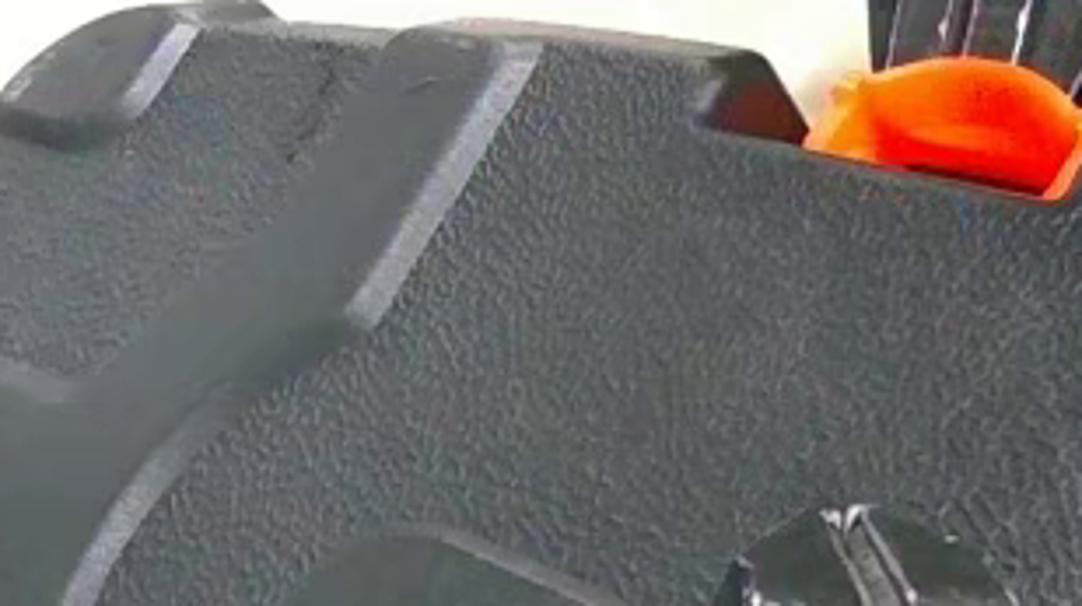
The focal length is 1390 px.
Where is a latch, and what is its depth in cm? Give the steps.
Location: (947, 120)
Opposite edges: (949, 176), (973, 56)
Apparent span = sqrt((973 - 949)**2 + (176 - 56)**2) = 122 px
True span ~ 1.2 cm
Depth = focal length * true span / apparent span = 1390 * 1.2 / 122 = 13.7 cm
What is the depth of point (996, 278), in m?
0.133
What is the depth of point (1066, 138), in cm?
14.0
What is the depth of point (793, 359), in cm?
13.6
